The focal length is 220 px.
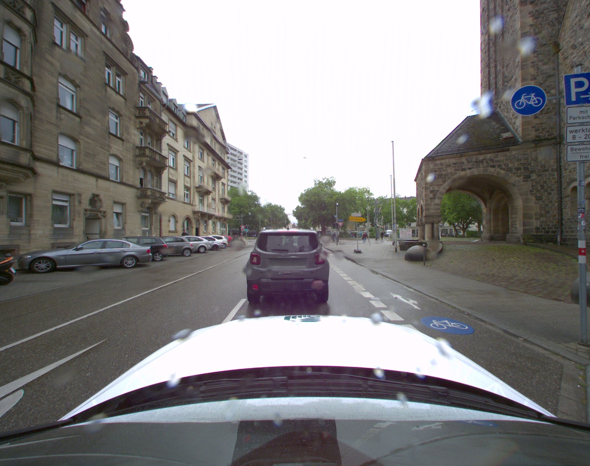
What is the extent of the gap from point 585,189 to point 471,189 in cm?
848

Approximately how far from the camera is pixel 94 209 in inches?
613

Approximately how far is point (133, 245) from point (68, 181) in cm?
786

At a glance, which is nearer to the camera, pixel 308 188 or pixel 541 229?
pixel 541 229

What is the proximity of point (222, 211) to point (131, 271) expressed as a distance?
3460cm

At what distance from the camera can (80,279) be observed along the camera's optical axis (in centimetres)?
815

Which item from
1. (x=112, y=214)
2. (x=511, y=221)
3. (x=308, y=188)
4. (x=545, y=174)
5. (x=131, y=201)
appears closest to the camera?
(x=545, y=174)

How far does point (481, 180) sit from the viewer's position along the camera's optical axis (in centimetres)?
1691

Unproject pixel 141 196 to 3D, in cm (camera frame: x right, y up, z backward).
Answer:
(-1413, 310, -1984)

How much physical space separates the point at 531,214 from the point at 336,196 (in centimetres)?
5674

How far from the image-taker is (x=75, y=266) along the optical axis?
31.4ft

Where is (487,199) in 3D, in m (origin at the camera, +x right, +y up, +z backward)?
(16.39, 2.77, -19.18)

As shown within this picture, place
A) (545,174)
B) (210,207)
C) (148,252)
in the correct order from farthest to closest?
(210,207) > (545,174) > (148,252)

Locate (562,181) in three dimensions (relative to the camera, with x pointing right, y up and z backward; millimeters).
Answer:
(15596, 2958, -13093)

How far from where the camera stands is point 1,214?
35.0 ft

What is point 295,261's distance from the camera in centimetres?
448

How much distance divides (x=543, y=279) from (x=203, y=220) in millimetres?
35401

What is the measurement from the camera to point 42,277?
8368 millimetres

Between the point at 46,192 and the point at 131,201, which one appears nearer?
the point at 46,192

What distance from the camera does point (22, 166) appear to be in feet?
34.9

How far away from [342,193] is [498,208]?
6117cm

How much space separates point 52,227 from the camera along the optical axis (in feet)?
42.4

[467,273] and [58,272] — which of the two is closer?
[467,273]
